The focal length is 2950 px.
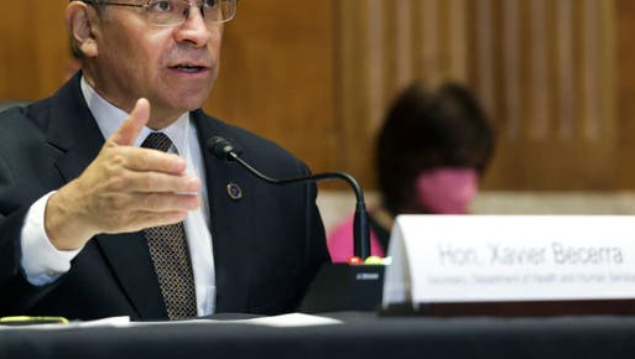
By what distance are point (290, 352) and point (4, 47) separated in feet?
21.2

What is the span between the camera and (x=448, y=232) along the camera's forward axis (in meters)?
3.45

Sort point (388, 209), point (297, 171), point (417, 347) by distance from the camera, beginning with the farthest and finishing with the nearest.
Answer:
point (388, 209) → point (297, 171) → point (417, 347)

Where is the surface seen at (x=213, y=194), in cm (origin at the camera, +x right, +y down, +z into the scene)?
(-19, 3, 547)

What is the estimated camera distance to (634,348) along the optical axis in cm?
300

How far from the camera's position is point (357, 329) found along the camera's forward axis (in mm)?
2932

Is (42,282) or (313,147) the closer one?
(42,282)

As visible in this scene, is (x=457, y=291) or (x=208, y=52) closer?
(x=457, y=291)

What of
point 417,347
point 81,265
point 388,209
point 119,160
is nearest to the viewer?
point 417,347

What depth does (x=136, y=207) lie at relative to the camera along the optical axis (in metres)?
3.90

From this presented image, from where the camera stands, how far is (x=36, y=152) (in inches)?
208

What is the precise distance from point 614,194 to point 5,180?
5.33m

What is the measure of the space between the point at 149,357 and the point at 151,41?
2.72 m

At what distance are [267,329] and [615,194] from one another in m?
7.33

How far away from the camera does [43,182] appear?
205 inches

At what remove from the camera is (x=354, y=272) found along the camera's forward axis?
402cm

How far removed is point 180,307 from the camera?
16.9 feet

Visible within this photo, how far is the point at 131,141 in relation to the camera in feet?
13.0

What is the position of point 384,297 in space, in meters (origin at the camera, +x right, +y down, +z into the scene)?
(0.08, 0.14, 3.52)

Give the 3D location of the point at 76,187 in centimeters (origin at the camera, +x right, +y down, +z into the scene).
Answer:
(-33, 1, 404)

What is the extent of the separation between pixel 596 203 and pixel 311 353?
738 centimetres

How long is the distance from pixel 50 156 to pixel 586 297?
1983 millimetres

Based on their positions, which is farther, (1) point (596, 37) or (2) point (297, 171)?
(1) point (596, 37)
